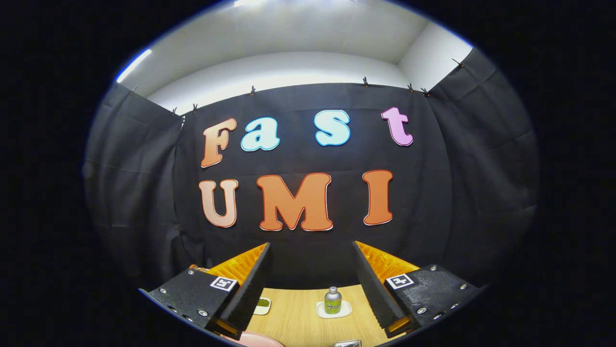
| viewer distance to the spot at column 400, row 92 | 82.7 cm |
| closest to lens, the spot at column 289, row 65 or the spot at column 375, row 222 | The spot at column 375, row 222 |
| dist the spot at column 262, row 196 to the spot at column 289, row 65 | 118.9 cm |
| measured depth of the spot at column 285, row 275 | 70.0 cm |
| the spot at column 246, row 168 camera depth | 77.1 cm |
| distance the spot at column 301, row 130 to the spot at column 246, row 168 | 36.5 cm |
